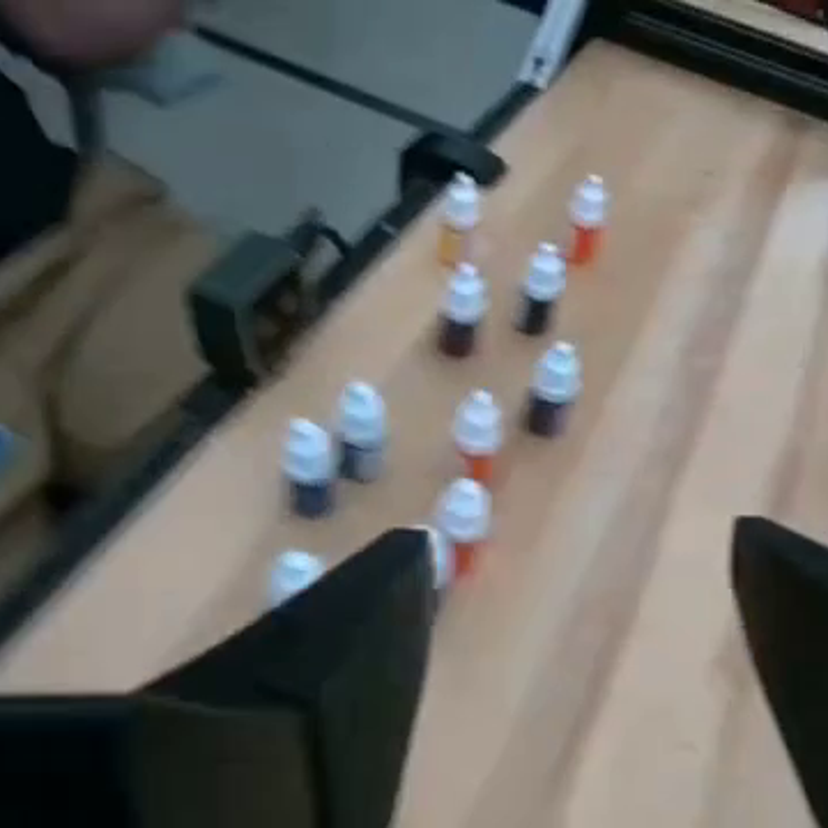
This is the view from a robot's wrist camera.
Suppose you drive the end effector forward by 30 centimetres. Would you still come up short of the white cap @ (477, 415)? Answer yes or no. -> No.
can u tell if the white cap @ (477, 415) is left or right of gripper -> Left.
